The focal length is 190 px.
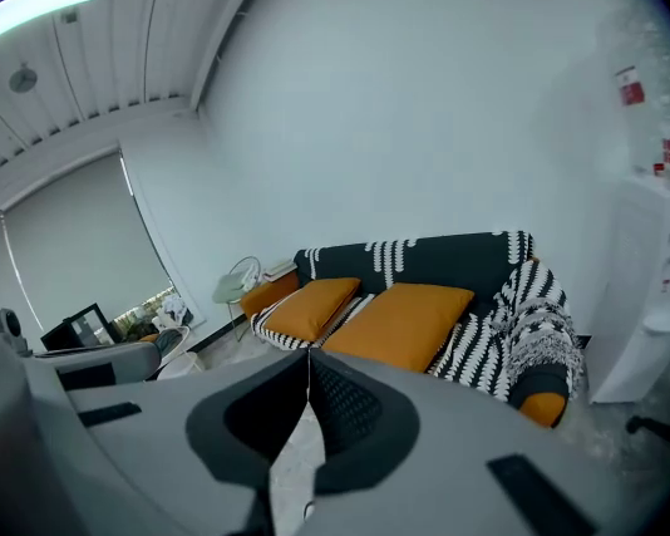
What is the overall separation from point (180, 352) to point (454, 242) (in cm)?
192.8

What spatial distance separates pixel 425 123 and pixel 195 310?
2.420m

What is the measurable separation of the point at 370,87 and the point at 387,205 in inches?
23.17

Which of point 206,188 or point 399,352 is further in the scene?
point 206,188

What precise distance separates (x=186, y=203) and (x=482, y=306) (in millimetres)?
2499

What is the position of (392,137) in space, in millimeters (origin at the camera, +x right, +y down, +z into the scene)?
(277, -597, 757)

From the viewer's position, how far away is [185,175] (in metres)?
1.527

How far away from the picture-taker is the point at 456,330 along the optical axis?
65.8 cm

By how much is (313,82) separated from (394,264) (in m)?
1.131

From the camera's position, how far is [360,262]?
3.773 feet

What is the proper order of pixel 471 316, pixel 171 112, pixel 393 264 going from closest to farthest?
1. pixel 471 316
2. pixel 393 264
3. pixel 171 112

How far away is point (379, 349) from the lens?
58.1 cm

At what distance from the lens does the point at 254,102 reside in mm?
1095

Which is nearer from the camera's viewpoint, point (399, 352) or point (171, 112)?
point (399, 352)

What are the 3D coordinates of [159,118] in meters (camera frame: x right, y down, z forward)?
(-1.899, -1.660, 1.209)

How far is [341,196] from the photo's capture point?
3.580 ft

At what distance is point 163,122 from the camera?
4.096 ft

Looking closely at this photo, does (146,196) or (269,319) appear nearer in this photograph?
(269,319)

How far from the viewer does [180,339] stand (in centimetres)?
117.2

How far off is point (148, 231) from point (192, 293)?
796 millimetres

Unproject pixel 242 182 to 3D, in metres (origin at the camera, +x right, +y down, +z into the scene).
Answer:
(-0.931, -0.874, 1.678)

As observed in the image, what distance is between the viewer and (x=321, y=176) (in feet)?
3.627

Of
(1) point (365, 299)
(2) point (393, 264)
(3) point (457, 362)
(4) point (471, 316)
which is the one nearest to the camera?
(3) point (457, 362)
